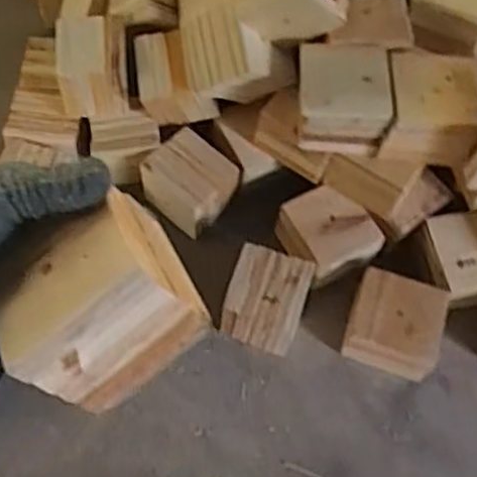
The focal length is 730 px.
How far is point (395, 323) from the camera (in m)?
0.824
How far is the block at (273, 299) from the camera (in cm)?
87.6
